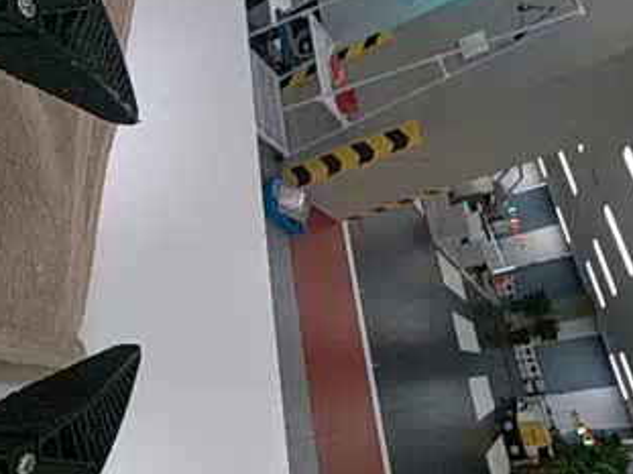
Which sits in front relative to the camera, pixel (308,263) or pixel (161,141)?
pixel (161,141)
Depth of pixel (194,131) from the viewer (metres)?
0.47m
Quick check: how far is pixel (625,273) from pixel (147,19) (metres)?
9.31m
